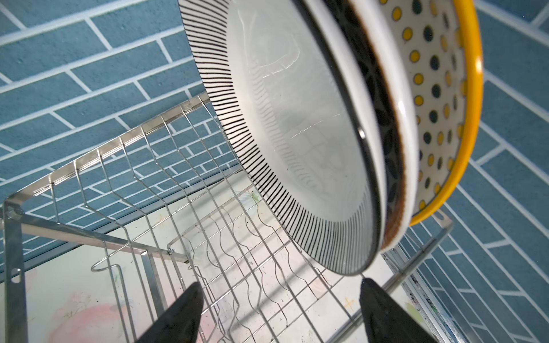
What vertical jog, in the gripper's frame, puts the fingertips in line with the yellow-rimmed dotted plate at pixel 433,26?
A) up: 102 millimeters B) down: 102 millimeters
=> A) up: 102 millimeters
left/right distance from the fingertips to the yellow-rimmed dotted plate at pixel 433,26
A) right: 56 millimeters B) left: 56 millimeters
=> A) right: 56 millimeters
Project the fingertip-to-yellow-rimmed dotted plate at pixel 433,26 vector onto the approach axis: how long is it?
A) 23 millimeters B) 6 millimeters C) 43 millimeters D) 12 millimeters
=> A) 23 millimeters
